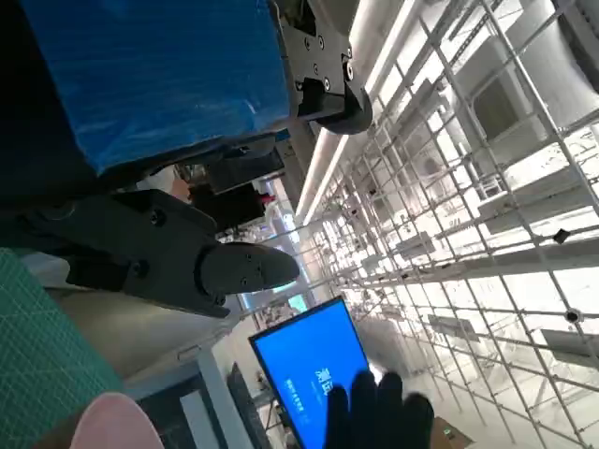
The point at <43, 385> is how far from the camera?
about 387mm
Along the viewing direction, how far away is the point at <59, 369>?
about 425mm
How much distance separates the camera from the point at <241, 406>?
about 1159mm
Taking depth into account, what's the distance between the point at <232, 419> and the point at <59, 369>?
about 757mm
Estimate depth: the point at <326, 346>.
about 1254mm
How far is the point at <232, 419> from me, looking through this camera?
about 1064mm
